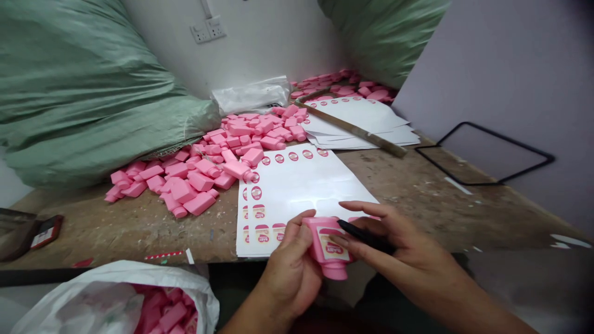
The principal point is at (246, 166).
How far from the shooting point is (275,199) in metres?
0.316

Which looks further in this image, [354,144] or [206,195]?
[354,144]

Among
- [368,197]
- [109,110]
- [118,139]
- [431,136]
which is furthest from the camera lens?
[109,110]

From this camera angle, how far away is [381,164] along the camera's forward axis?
357 mm

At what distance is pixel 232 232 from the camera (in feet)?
1.002

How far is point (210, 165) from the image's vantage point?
1.321 ft

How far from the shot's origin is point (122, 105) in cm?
52.7

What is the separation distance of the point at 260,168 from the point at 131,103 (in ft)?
1.912

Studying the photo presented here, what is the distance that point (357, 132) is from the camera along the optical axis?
0.437m

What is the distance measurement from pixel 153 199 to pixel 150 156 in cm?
18.5

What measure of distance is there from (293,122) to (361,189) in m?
0.385

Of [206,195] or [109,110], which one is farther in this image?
[109,110]

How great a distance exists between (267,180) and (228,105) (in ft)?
1.966

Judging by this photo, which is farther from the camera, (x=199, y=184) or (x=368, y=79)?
(x=368, y=79)

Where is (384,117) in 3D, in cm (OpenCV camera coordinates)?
(43.2, -20.6, 45.5)

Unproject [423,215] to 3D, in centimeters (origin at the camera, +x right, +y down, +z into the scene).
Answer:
(31.3, 11.4, 25.7)

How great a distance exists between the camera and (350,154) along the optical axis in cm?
40.2

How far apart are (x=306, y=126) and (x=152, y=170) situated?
0.579m

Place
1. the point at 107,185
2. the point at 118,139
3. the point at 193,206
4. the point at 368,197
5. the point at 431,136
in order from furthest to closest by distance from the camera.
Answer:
the point at 107,185
the point at 118,139
the point at 431,136
the point at 193,206
the point at 368,197

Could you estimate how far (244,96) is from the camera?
689 mm

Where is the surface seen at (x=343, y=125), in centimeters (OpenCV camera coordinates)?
(31.5, -17.8, 47.5)

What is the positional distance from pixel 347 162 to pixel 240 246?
366 millimetres

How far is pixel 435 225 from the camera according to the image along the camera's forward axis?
0.242 meters
